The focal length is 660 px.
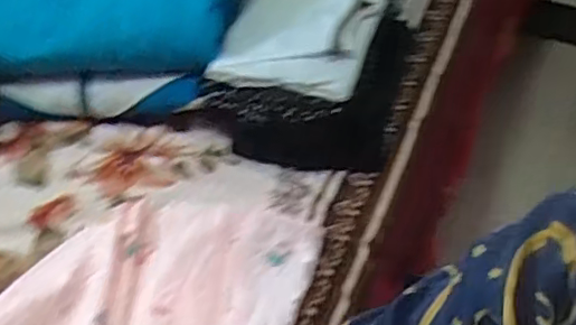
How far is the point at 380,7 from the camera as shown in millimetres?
669

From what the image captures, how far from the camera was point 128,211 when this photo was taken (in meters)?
0.606

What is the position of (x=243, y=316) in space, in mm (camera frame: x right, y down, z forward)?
(-37, 124, 547)

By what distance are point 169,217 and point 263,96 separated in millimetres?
140

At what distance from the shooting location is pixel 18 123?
0.698 metres

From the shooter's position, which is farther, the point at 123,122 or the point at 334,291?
the point at 123,122

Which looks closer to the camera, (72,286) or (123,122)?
(72,286)

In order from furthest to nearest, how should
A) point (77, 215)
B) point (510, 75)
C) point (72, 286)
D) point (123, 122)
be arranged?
point (510, 75)
point (123, 122)
point (77, 215)
point (72, 286)

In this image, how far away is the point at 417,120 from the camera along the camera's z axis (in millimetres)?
709

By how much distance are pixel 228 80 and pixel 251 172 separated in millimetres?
93

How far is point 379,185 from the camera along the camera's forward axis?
0.651 metres

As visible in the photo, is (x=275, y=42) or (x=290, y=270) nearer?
(x=290, y=270)

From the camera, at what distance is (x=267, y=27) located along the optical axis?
0.654m

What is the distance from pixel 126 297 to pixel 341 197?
0.704 feet

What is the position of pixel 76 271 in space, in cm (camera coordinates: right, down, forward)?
(-17.9, 9.2, 56.4)

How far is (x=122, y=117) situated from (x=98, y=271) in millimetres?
188

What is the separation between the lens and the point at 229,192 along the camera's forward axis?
2.035 ft

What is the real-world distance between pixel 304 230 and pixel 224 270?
0.079 metres

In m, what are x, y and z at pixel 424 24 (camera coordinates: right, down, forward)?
(0.167, -0.169, 0.798)

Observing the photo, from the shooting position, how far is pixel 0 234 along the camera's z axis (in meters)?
0.613

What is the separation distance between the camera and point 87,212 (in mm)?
620

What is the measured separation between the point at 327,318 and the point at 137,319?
0.159m

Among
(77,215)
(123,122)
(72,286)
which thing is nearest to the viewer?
(72,286)
